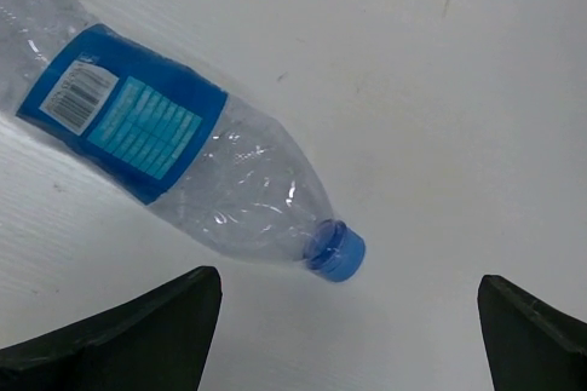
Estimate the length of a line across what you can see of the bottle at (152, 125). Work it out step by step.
Actual span ~ 5.9 cm
Opposite edges: (114, 179), (192, 71)
Apparent span = sqrt((192 - 114)**2 + (179 - 71)**2) = 133 px
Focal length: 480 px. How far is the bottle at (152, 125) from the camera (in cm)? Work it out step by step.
Distance from the camera = focal length * actual span / apparent span = 480 * 5.9 / 133 = 21.3 cm
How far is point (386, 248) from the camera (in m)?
0.317
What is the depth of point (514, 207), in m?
0.364
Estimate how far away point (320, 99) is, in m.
0.292
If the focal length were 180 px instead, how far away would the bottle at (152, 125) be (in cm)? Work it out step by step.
Distance from the camera = focal length * actual span / apparent span = 180 * 5.9 / 133 = 8.0 cm
